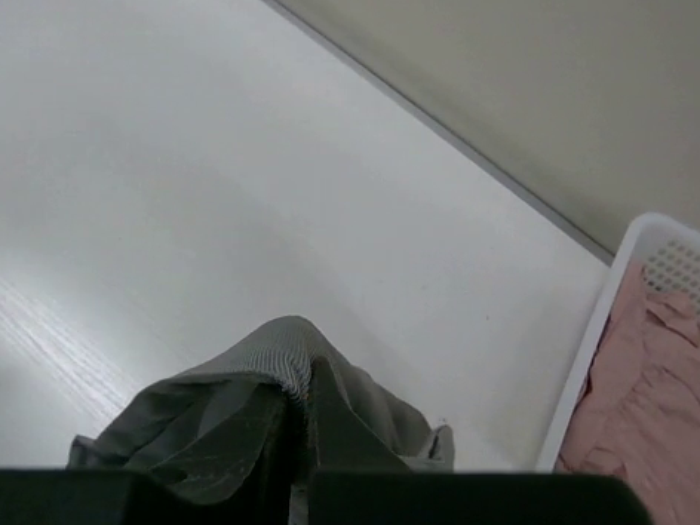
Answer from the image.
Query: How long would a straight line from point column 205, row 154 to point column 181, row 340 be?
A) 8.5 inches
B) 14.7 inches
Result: A) 8.5 inches
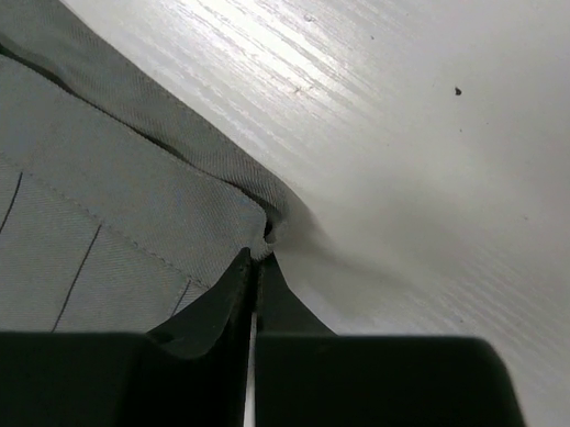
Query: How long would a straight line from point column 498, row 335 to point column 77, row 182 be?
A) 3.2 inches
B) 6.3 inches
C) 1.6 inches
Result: B) 6.3 inches
